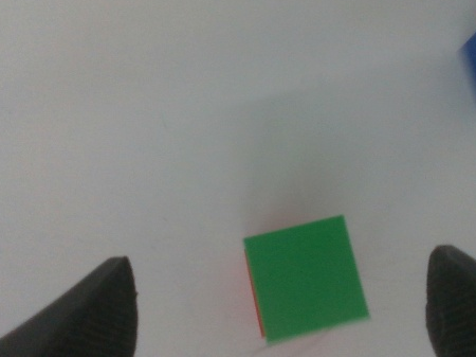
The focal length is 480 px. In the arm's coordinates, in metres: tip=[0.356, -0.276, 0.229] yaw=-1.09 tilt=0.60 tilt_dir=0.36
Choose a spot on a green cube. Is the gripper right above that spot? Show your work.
Green cube: at (305, 278)
Where the gripper would land: (265, 287)
Offset right in the picture ≈ 0.018 m
Offset up in the picture ≈ 0.003 m
Picture right, in the arm's axes = (cos(yaw), sin(yaw)) = (cos(-1.09), sin(-1.09)) = (0.462, -0.887)
Picture up, in the arm's axes = (-sin(yaw), cos(yaw)) = (0.887, 0.462)
Move = offset right × picture right + offset up × picture up = 0.018 × (0.462, -0.887) + 0.003 × (0.887, 0.462) = (0.011, -0.015) m
Target = tip + move = (0.356, -0.276) + (0.011, -0.015) = (0.367, -0.291) m
Length of the move = √(0.011² + (-0.015)²) = 0.019 m
Lined up (within 0.02 m)? 0.019 < 0.02, so yes
